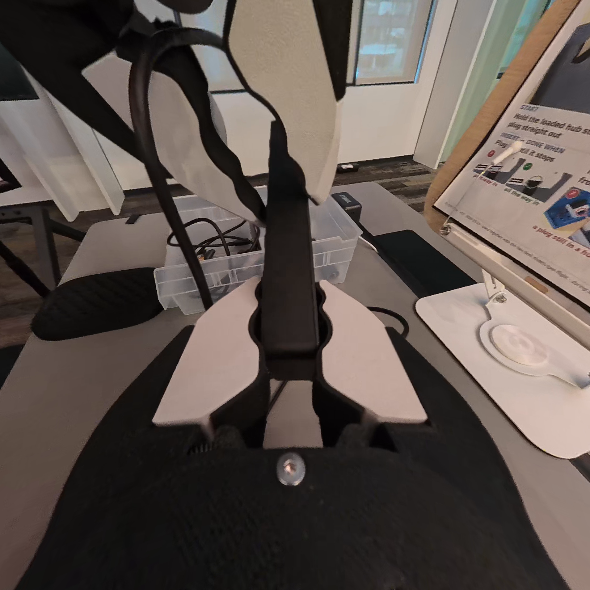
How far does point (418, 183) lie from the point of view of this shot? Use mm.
2610
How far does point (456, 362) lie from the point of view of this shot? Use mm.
318
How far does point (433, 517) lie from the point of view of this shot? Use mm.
44
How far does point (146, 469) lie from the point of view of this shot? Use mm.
53
